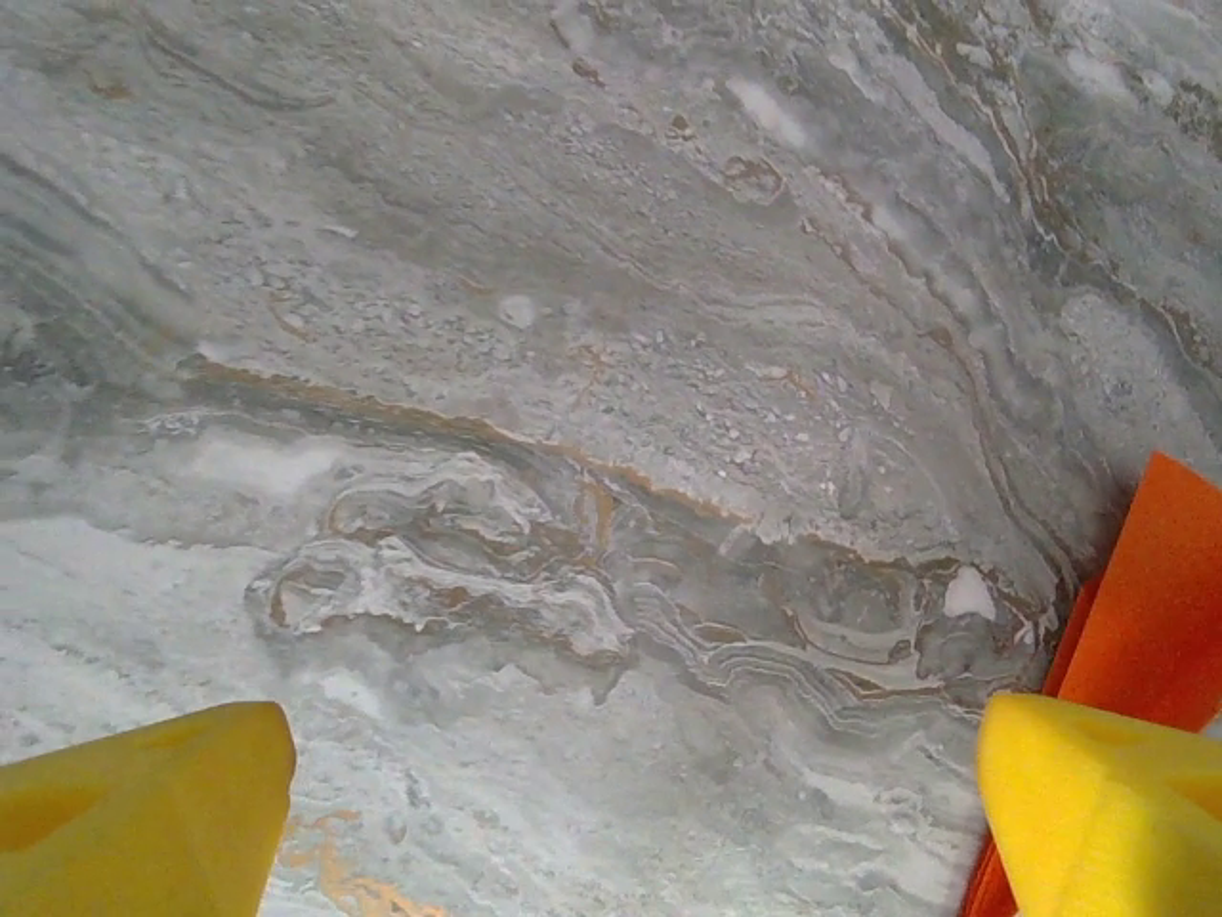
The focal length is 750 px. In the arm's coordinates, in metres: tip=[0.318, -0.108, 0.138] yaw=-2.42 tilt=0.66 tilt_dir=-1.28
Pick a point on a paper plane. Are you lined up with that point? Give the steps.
Paper plane: at (1158, 593)
Where the gripper would land if it went straight down: (495, 645)
Gap right in the picture: about 0.230 m
Gap up in the picture: about 0.012 m
Picture right, in the arm's axes = (cos(yaw), sin(yaw)) = (cos(-2.42), sin(-2.42)) = (-0.751, -0.661)
Picture up, in the arm's axes = (-sin(yaw), cos(yaw)) = (0.661, -0.751)
Move = gap right * picture right + gap up * picture up = 0.230 * (-0.751, -0.661) + 0.012 * (0.661, -0.751) = (-0.165, -0.161) m
Goal = tip + move = (0.318, -0.108) + (-0.165, -0.161) = (0.153, -0.269) m
Length of the move = sqrt((-0.165)^2 + (-0.161)^2) = 0.231 m
Lined up (within 0.02 m)? 0.231 >= 0.02, so no
